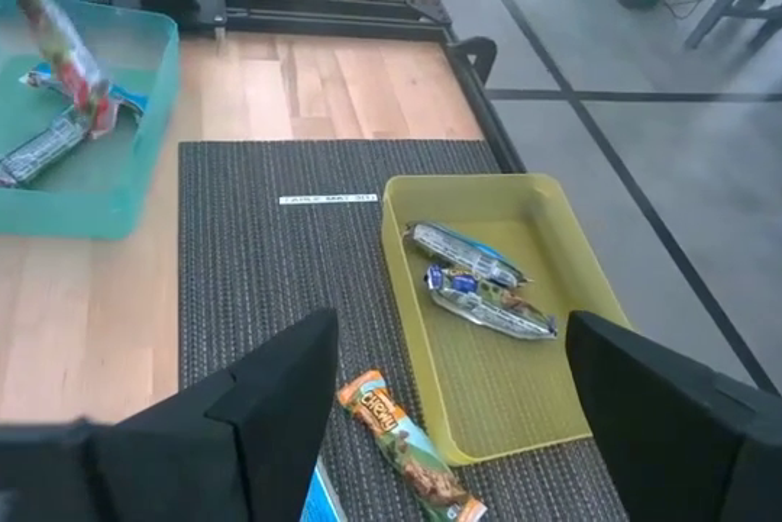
Q: in the cam frame, jaws up or down toward the shallow yellow tray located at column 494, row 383
A: Down
Q: How far is the shallow yellow tray in front of your fingers, counting only the gripper's forward direction in centimetres?
A: 25.3 centimeters
Q: How far sideways must you move the gripper to be aligned with the shallow yellow tray in centimetres?
A: Right 6.4 centimeters
